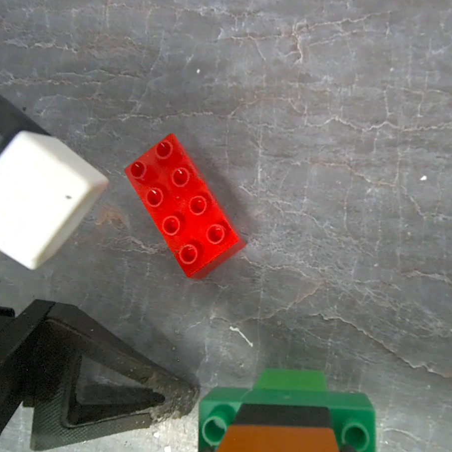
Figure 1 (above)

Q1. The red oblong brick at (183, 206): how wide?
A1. Approx. 32mm

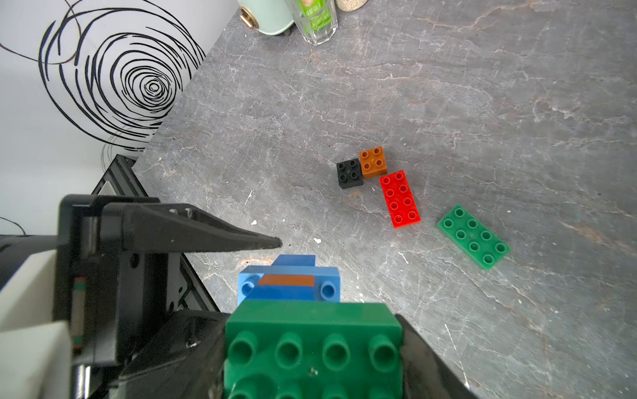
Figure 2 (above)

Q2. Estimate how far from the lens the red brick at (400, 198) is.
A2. Approx. 277mm

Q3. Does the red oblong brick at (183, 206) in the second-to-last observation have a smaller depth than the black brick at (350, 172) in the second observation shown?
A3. Yep

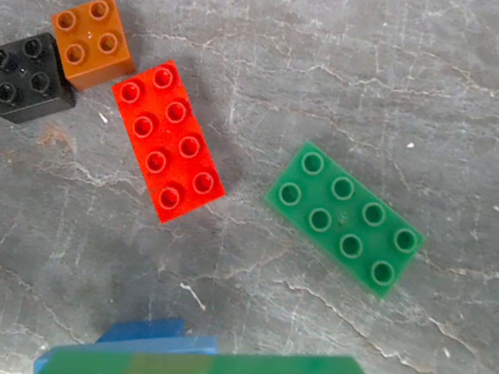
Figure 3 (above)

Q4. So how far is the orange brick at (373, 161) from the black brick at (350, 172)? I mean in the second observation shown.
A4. Approx. 33mm

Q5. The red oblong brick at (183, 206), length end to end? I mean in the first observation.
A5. Approx. 66mm

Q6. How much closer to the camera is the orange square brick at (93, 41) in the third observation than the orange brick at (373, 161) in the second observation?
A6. 81mm

